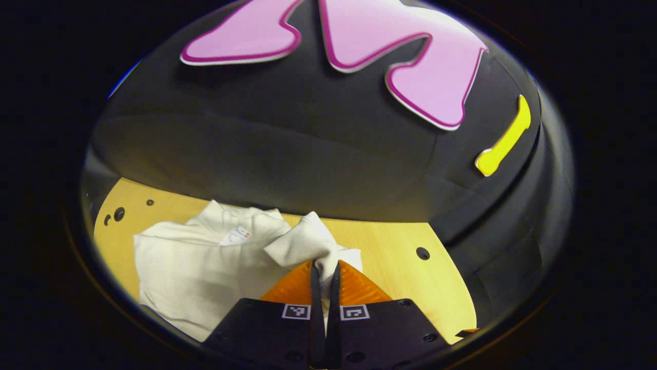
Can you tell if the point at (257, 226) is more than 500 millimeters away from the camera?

no

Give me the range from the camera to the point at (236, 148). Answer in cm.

17.7 centimeters

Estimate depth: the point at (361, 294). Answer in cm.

7.9 centimeters

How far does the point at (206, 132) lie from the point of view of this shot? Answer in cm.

14.7 centimeters

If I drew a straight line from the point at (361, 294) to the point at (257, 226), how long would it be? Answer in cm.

28.5 centimeters

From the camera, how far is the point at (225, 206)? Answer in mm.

324 millimeters

